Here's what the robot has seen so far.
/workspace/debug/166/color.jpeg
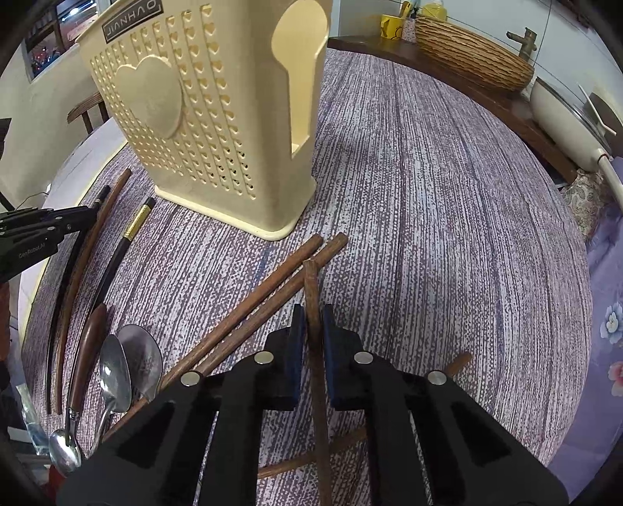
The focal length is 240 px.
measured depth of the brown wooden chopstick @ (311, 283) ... 13.0 cm
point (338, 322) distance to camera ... 12.7 cm
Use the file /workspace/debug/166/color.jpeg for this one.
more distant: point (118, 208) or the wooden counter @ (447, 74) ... the wooden counter @ (447, 74)
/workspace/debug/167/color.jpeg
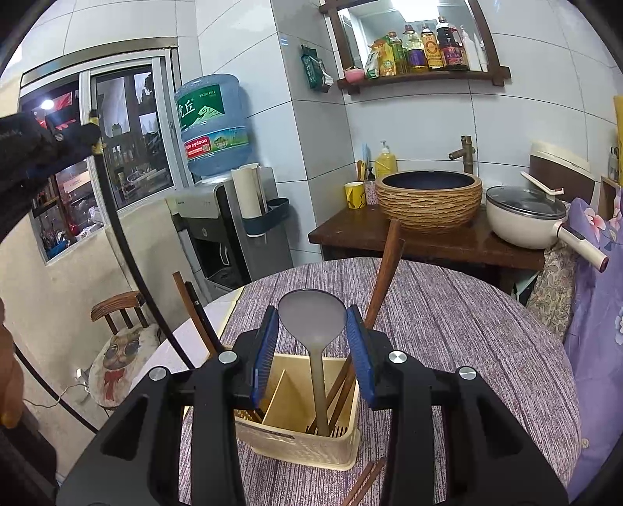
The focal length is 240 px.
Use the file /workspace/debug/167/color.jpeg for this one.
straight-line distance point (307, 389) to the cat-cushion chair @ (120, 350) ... 73.0 cm
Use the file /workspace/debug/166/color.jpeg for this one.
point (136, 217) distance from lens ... 15.2 cm
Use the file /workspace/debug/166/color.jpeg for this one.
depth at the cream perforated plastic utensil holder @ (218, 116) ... 7.8 cm
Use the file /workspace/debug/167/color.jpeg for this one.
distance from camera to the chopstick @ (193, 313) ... 19.5 cm
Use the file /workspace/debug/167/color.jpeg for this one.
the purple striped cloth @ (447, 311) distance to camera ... 38.3 cm
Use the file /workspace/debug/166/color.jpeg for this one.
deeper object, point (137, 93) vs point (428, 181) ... point (428, 181)
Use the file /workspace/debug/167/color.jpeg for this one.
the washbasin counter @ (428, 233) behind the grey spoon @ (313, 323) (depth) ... 54.8 cm
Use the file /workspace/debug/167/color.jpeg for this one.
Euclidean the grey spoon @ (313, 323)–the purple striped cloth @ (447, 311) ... 37.0 cm
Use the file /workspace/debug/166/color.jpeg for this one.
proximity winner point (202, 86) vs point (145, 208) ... point (202, 86)
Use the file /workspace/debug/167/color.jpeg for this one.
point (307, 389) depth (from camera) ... 20.4 cm
